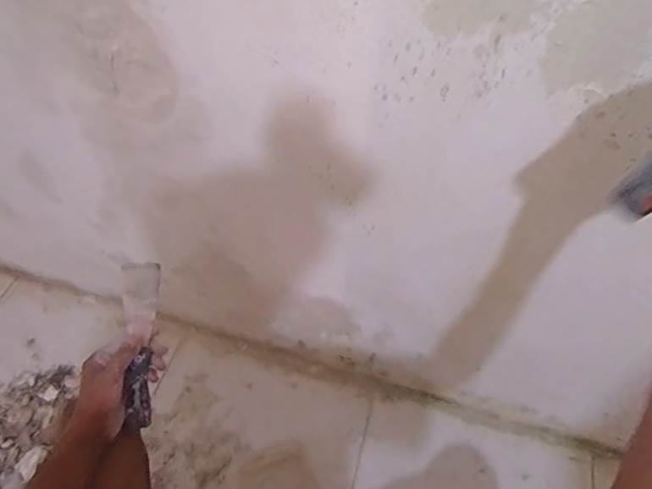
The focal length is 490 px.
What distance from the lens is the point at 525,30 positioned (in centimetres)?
37.3

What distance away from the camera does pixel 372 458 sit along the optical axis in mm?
878

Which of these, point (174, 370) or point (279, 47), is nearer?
point (279, 47)

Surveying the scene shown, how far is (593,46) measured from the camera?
1.205 ft

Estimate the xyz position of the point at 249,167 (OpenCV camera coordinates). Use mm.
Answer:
(-92, -93, 588)

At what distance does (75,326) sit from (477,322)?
0.781 metres

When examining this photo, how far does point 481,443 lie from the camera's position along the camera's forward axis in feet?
2.917

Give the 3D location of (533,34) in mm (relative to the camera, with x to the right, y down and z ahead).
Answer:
(159, -160, 373)

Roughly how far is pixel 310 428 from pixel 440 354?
0.937ft

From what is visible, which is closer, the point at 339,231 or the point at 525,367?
the point at 339,231

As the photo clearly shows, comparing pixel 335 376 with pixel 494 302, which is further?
pixel 335 376

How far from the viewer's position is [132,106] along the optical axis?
573 millimetres

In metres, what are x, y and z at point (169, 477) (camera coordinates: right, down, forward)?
(-0.269, 0.402, 0.843)

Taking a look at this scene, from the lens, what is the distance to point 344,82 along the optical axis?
456mm

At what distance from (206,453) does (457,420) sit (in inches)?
18.31

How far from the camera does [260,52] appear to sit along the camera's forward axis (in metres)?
0.458

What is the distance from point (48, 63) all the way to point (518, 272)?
60.7 cm

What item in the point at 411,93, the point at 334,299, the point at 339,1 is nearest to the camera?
the point at 339,1

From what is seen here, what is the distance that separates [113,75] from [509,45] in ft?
1.341

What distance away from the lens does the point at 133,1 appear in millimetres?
471

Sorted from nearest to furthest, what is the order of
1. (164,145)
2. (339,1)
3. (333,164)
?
1. (339,1)
2. (333,164)
3. (164,145)

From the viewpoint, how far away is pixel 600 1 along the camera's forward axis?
1.127 ft

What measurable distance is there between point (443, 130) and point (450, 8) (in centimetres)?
11.3
